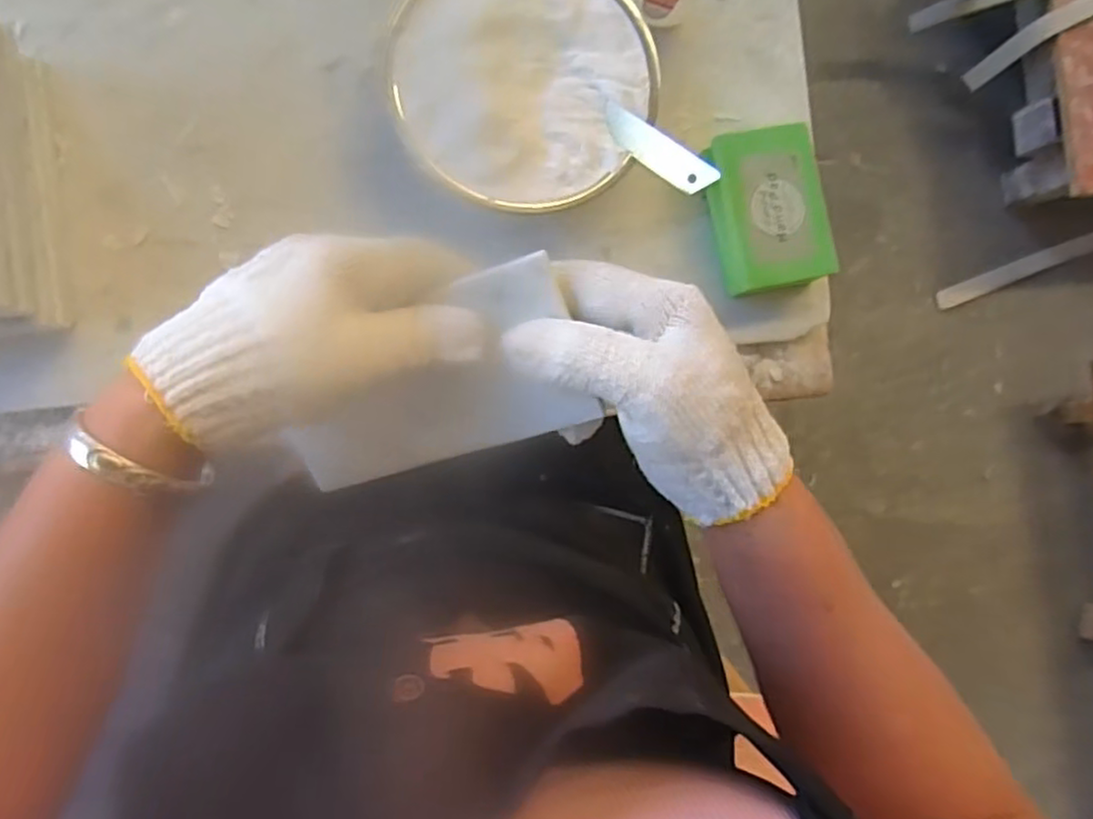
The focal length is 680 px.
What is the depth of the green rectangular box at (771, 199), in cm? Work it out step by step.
Opposite edges: (750, 129), (784, 287)
Real span ≈ 9.8 cm
Apparent span = √((784 − 750)² + (287 − 129)²) = 162 px
Distance from the camera = focal length × real span / apparent span = 680 × 9.8 / 162 = 41.1 cm
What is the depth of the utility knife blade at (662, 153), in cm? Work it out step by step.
Opposite edges: (604, 107), (717, 181)
Real span ≈ 7.4 cm
Apparent span = √((717 − 604)² + (181 − 107)²) = 135 px
Distance from the camera = focal length × real span / apparent span = 680 × 7.4 / 135 = 37.3 cm
